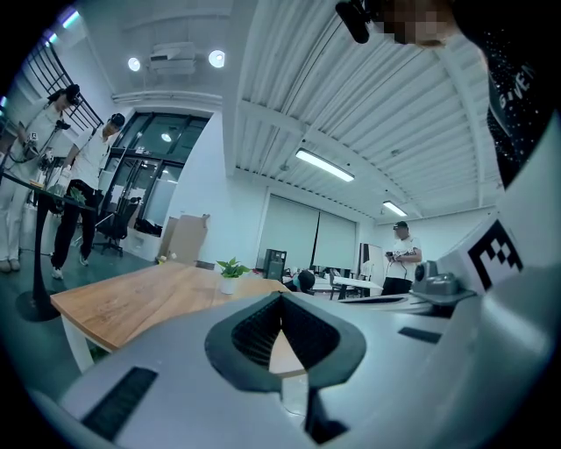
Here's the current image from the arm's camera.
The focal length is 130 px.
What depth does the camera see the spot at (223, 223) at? The camera is 3.03 m from the spot at (223, 223).
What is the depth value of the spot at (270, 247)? The camera is 3.47 m from the spot at (270, 247).
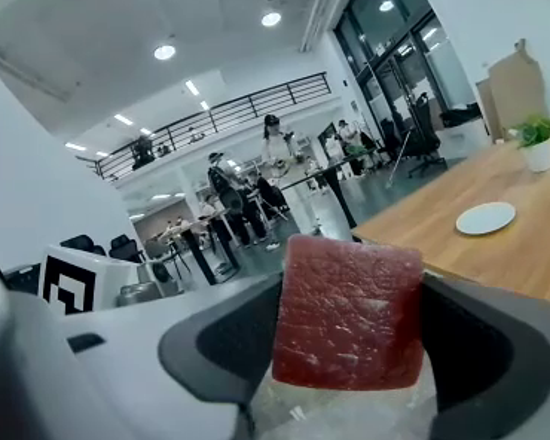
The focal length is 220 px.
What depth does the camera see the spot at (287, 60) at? The camera is 5.83 m from the spot at (287, 60).
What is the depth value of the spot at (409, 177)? The camera is 3.11 m from the spot at (409, 177).
